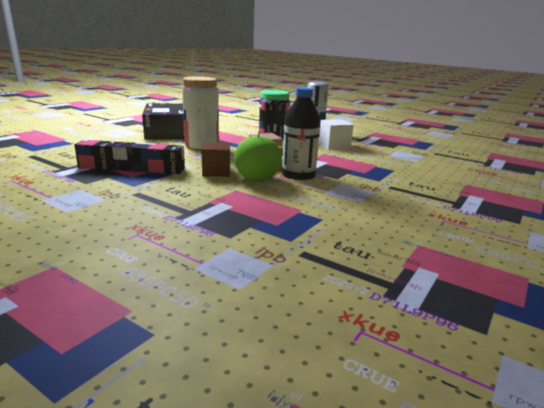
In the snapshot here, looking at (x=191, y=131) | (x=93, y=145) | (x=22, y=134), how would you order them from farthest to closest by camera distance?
(x=22, y=134), (x=191, y=131), (x=93, y=145)

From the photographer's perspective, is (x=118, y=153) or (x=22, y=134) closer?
(x=118, y=153)

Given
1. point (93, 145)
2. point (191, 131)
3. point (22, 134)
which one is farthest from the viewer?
point (22, 134)

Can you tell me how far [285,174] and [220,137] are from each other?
1.045ft

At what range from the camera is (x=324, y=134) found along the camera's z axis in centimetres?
97.3

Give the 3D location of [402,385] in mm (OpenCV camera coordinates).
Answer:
(102, 141, 313)

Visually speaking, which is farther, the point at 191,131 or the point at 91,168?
the point at 191,131

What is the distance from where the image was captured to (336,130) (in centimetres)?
94.2

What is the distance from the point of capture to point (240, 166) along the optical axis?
706mm

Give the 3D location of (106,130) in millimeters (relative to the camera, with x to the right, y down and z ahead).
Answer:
(-410, -184, 1041)

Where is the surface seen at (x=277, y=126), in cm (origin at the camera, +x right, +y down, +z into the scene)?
(1.3, -18.6, 99.3)

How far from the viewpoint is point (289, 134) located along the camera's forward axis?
0.726m

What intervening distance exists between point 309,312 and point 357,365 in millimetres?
75

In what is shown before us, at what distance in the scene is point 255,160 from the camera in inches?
27.16

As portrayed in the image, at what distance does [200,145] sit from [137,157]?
0.177 metres

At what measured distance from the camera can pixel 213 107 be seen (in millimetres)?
876

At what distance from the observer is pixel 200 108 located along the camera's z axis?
0.863m

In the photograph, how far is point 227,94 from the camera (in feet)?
5.610

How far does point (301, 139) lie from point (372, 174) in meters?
0.175

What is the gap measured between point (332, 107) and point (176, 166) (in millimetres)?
918

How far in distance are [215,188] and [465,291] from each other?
0.419 metres

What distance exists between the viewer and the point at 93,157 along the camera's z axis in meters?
0.751
